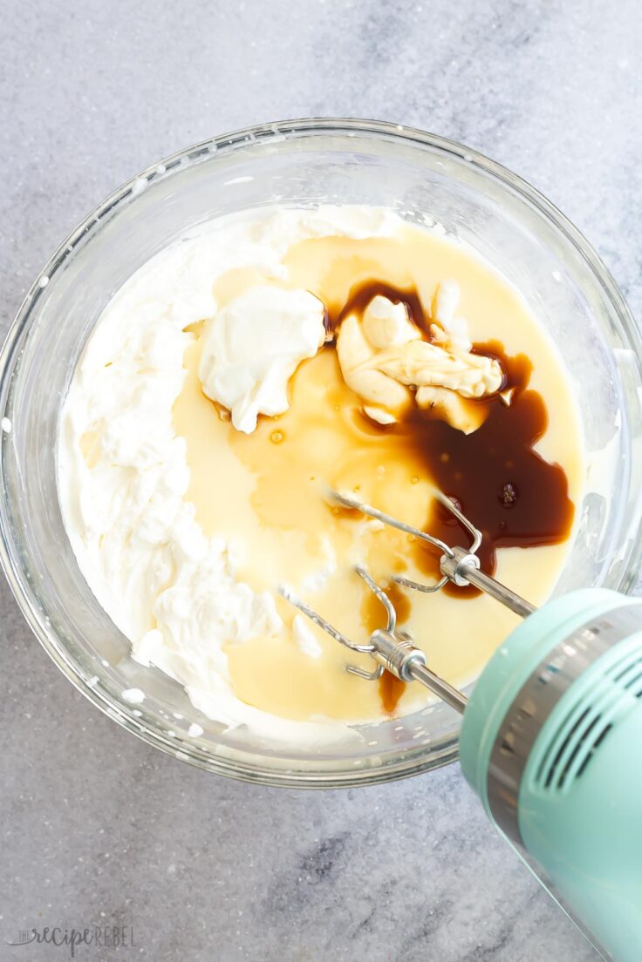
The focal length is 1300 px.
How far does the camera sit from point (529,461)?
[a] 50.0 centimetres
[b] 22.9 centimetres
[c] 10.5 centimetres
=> [a] 50.0 centimetres
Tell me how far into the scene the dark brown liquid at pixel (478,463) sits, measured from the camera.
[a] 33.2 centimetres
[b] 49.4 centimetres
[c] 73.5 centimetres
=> [b] 49.4 centimetres
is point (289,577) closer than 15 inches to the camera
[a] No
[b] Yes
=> [a] No
